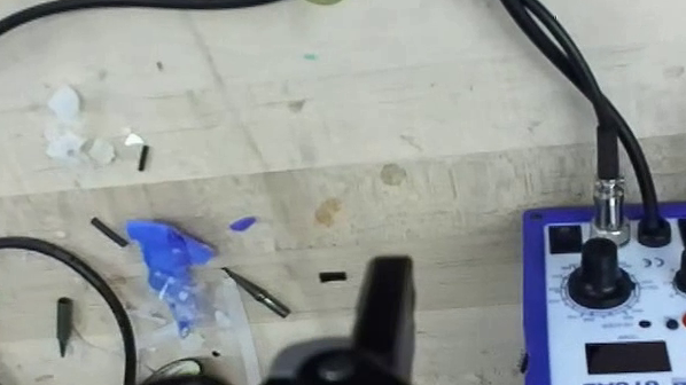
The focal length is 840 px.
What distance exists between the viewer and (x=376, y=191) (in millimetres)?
410

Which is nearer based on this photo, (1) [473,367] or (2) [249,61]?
(2) [249,61]

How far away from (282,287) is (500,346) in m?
0.121

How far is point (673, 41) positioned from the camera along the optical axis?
13.49 inches

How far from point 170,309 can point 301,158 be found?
12.0 centimetres

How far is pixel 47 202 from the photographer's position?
17.58 inches

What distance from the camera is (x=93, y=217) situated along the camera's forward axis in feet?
1.468

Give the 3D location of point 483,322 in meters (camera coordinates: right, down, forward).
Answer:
(0.075, 0.070, 0.443)

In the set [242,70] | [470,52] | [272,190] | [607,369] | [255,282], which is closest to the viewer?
[607,369]

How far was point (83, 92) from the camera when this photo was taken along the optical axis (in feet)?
1.342

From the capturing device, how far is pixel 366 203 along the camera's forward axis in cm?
41.5

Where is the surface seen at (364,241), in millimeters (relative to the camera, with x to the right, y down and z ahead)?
(11, 25, 427)

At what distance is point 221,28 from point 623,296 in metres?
0.206

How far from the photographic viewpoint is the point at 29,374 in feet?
1.697

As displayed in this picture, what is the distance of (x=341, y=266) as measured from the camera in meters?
0.439

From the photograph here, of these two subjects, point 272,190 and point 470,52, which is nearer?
point 470,52

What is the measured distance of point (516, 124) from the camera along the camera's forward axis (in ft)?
1.239

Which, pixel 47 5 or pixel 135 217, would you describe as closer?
pixel 47 5

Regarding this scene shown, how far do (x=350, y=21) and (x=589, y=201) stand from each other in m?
0.141

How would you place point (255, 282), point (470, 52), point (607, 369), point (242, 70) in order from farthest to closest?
point (255, 282) > point (242, 70) > point (470, 52) > point (607, 369)

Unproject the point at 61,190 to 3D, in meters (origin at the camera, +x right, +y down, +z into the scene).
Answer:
(-0.135, -0.001, 0.442)

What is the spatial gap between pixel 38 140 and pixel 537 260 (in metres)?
0.242

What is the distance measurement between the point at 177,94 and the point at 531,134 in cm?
16.2
